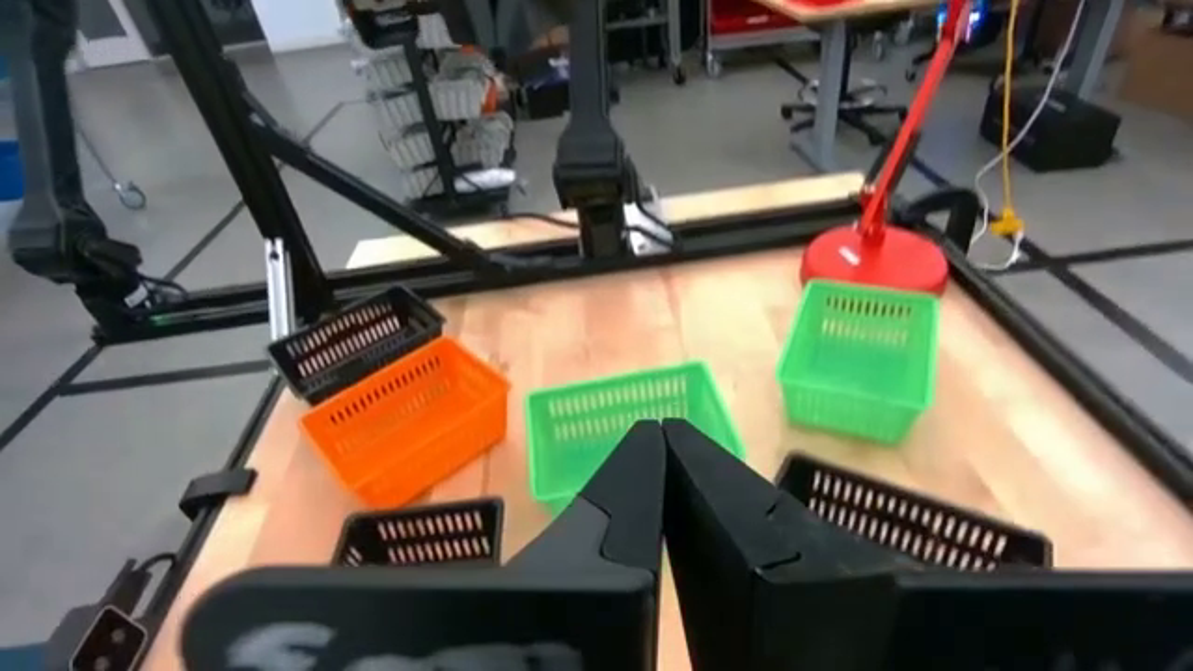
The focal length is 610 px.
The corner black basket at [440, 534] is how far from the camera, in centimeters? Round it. Approx. 42 centimeters.
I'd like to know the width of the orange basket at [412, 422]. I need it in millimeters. Approx. 157 millimeters.
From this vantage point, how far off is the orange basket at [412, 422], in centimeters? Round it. Approx. 55 centimeters.
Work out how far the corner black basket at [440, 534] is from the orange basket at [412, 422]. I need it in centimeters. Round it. Approx. 16 centimeters.
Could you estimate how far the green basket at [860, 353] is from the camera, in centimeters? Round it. Approx. 55 centimeters.
